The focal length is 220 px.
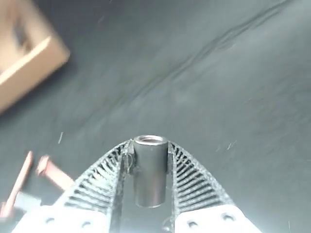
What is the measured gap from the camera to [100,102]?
29.0 cm

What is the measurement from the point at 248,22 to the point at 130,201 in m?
0.26

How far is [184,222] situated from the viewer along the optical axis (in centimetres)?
7.6

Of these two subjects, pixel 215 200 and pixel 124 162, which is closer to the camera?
pixel 215 200

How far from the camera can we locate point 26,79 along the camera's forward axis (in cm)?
29.0

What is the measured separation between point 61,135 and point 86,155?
0.152 feet

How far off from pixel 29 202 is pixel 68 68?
180 millimetres

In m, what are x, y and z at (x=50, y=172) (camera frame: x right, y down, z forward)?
(-0.126, 0.073, 0.272)

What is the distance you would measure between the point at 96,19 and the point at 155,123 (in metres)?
0.18

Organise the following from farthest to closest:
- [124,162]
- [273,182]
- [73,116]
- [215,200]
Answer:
[73,116], [273,182], [124,162], [215,200]

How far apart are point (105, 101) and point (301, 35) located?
0.25 meters

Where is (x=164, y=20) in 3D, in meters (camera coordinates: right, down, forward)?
(0.016, -0.127, 0.303)

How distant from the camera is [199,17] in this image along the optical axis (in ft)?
0.96

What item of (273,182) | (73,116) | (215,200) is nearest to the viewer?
(215,200)

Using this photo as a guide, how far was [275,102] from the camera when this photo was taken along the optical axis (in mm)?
238

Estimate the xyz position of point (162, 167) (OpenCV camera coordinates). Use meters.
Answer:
(0.006, 0.031, 0.124)

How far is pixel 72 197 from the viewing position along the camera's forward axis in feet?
0.28

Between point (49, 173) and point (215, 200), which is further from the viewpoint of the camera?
point (49, 173)

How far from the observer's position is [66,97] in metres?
0.30

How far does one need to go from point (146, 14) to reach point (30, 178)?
0.27m

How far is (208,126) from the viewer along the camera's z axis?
0.25m

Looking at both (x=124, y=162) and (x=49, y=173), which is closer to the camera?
(x=124, y=162)

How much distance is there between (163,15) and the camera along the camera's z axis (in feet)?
1.00
